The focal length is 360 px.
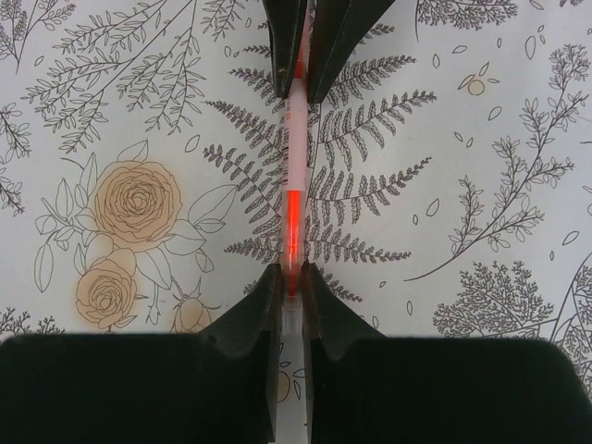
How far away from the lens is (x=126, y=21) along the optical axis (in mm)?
169

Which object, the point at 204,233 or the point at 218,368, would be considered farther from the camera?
the point at 204,233

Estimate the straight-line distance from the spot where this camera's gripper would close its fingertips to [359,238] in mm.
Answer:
32

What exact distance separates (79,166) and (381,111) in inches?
5.42

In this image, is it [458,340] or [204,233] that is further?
[204,233]

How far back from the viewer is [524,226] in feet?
0.51

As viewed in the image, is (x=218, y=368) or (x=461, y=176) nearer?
(x=218, y=368)

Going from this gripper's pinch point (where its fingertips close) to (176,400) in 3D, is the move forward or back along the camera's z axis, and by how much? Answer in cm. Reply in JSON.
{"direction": "back", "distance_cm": 11.5}

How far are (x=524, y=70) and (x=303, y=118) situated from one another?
0.10 metres

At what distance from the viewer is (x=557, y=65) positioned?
16.2 cm

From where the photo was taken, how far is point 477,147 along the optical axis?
0.16 meters

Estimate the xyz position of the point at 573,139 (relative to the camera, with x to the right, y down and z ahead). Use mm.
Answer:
(122, -38, 158)

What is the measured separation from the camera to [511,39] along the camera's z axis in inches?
6.46

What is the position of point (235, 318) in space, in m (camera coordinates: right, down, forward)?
(-0.015, 0.023, 0.089)

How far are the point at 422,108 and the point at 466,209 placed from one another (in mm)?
49

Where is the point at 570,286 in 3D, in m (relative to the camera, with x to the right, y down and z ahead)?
(0.115, 0.025, 0.151)

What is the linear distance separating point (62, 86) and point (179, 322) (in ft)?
0.40

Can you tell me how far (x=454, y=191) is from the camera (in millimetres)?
157

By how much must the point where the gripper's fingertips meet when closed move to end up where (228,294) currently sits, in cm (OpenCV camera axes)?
(-2.7, 1.0, 0.5)

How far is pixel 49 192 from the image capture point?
161 mm

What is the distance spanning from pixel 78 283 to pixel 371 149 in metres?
0.14

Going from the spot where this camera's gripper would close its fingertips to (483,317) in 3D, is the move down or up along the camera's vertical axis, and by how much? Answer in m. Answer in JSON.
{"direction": "down", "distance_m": 0.019}

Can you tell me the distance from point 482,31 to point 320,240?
122mm

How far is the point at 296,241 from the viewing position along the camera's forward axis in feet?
0.49

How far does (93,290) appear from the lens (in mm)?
155
